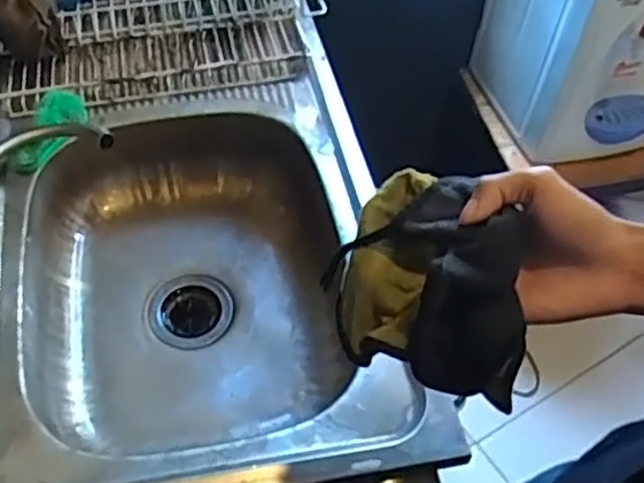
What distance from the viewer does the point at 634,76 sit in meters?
1.291

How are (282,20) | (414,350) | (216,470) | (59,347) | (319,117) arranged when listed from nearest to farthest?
(414,350), (216,470), (59,347), (319,117), (282,20)

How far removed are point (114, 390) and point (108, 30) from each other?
1.708 feet

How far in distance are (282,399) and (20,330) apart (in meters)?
0.314

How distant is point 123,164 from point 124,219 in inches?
3.16

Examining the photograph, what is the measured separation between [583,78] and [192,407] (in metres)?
0.891

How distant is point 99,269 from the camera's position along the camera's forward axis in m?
0.939

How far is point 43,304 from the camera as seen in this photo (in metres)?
0.843

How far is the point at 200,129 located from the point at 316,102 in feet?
0.544

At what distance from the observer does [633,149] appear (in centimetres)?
141.9

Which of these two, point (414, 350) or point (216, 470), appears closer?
point (414, 350)

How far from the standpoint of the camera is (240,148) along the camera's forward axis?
99.6 centimetres

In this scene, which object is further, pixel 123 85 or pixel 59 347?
pixel 123 85

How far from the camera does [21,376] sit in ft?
2.355

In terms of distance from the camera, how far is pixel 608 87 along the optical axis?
4.300ft

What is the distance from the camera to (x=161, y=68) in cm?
100.6

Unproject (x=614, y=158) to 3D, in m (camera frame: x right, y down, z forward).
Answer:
(0.556, -0.159, 1.415)

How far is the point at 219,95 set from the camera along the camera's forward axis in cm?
98.0

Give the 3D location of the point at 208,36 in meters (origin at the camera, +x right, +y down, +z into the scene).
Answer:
(-0.169, -0.305, 1.030)

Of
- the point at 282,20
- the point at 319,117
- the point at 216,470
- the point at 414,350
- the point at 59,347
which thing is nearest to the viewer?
the point at 414,350

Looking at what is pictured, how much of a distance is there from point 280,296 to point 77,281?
0.900ft

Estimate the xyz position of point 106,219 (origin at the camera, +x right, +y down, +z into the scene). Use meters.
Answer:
(-0.306, -0.031, 0.978)

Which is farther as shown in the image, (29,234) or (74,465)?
(29,234)
